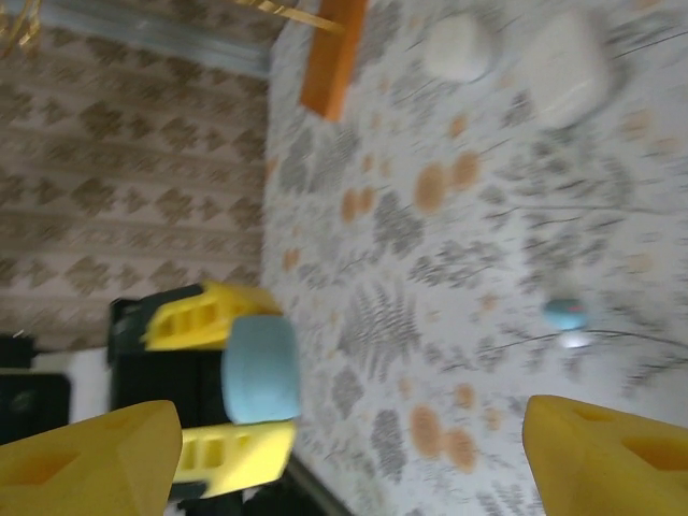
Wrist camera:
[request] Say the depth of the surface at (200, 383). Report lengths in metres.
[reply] Maybe 0.220 metres.
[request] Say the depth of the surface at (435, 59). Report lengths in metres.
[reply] Maybe 0.305 metres.
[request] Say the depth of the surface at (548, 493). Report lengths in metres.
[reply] Maybe 0.084 metres.
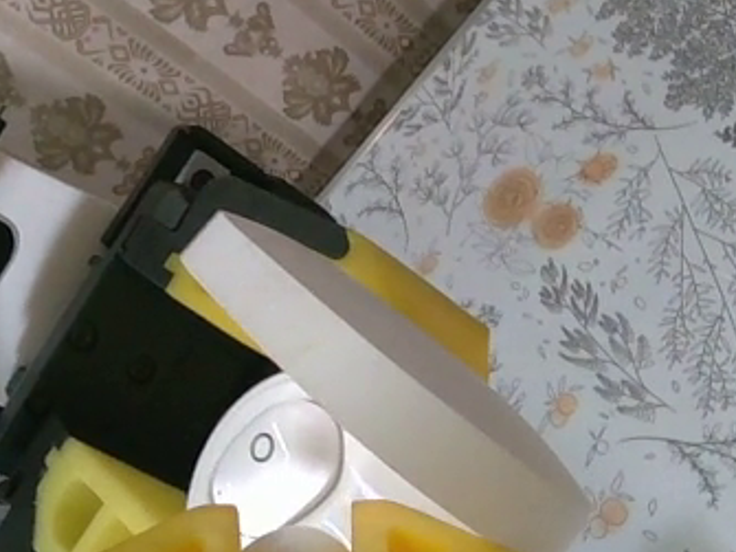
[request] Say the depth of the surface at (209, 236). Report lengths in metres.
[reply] Maybe 0.103 metres.
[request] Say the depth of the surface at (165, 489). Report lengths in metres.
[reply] Maybe 0.154 metres.
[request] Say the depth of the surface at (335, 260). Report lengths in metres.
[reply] Maybe 0.142 metres.
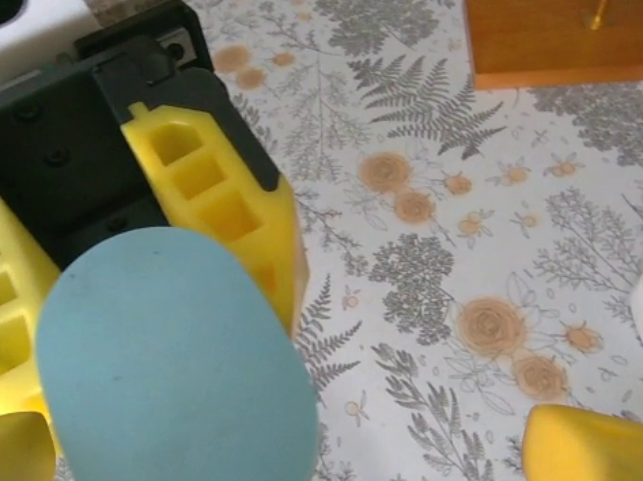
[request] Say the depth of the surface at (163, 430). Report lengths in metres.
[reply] Maybe 0.079 metres.
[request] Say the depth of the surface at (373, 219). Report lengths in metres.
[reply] Maybe 0.409 metres.
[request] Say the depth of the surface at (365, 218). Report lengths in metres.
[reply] Maybe 0.411 metres.
